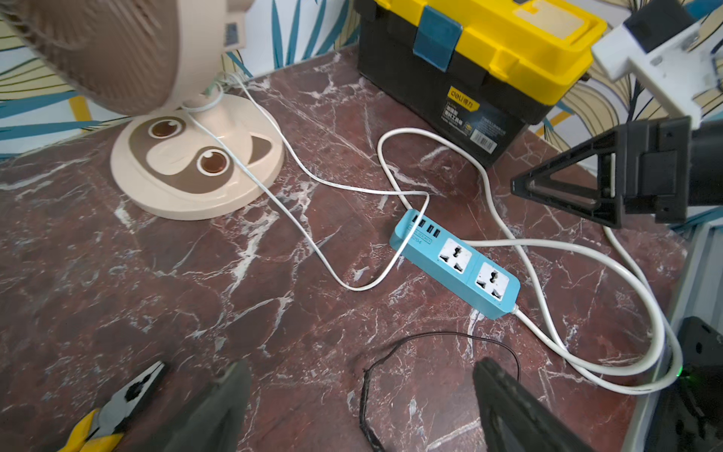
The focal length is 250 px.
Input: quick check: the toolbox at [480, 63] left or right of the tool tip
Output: right
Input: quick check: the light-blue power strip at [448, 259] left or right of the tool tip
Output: right
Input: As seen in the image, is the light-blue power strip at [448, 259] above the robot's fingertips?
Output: yes
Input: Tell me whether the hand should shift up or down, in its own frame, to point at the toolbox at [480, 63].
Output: up
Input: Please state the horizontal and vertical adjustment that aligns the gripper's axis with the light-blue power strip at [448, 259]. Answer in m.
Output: 0.106 to the right, 0.086 down
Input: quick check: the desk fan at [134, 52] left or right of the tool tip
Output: left
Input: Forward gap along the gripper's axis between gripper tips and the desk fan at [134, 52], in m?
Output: 0.151
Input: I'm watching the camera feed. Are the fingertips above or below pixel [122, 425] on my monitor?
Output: above
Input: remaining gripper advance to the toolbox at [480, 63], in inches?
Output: 13.0
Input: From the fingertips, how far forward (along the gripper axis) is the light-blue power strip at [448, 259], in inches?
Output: 7.6
